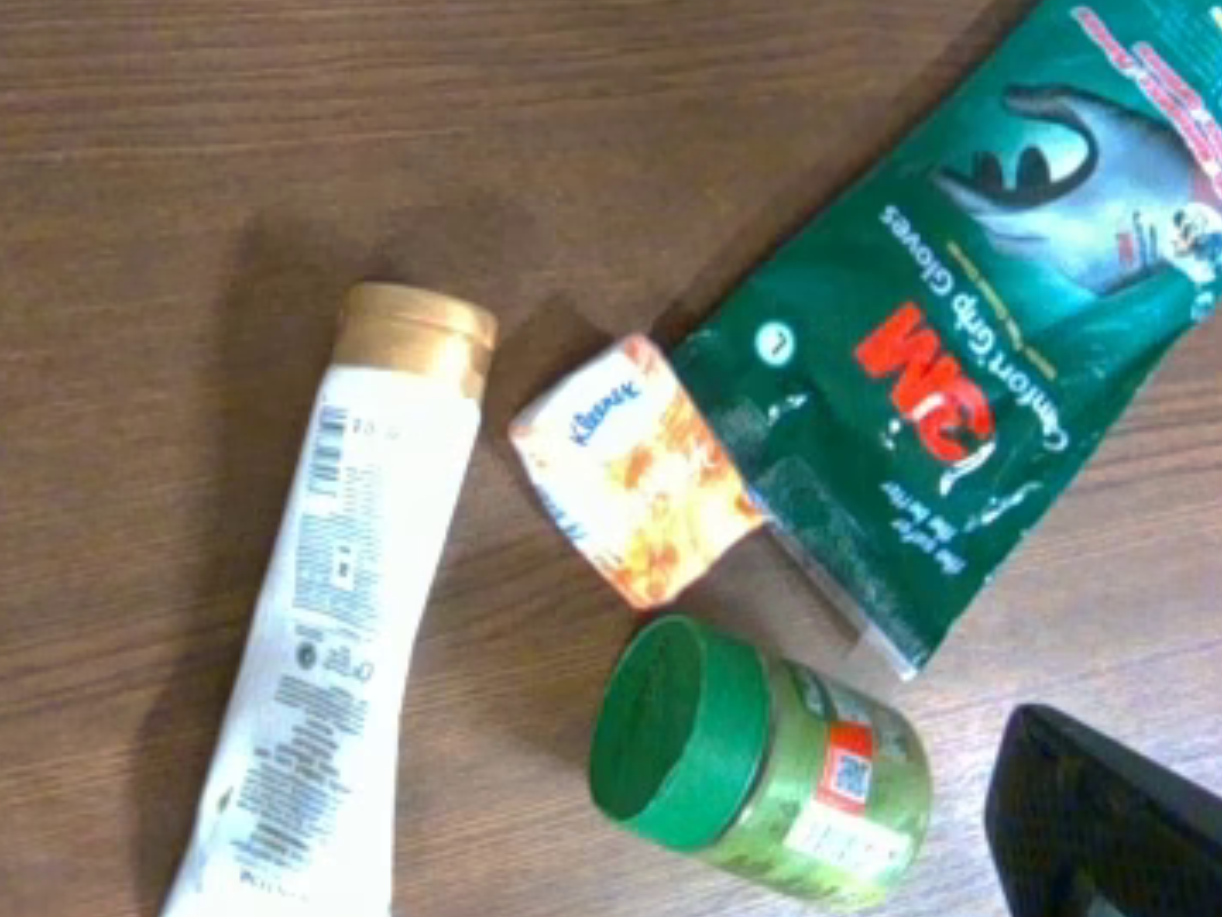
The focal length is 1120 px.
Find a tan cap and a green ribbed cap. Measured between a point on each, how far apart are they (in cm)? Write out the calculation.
Tan cap: at (413, 331), depth ≈ 32.2 cm
Green ribbed cap: at (677, 740), depth ≈ 31.7 cm
Difference in the image plane ≈ 13.9 cm
Depth difference = 32.2 - 31.7 = 0.5 cm
Distance = √(difference in the image plane² + depth difference²) = √(13.9² + 0.5²) = 13.9 cm
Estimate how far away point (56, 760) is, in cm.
33.0
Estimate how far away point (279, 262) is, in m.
0.360
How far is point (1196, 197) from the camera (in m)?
0.431
